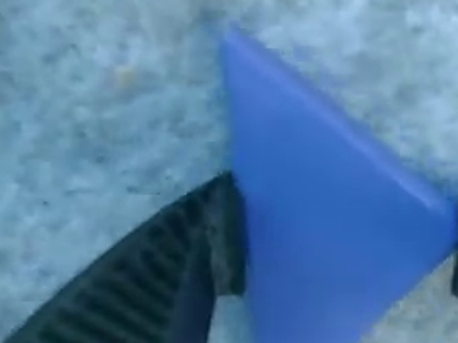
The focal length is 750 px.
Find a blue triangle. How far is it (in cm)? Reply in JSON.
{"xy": [347, 228], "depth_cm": 11.1}
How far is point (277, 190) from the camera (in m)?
0.11
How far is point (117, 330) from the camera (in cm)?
9.0
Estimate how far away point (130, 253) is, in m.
0.10
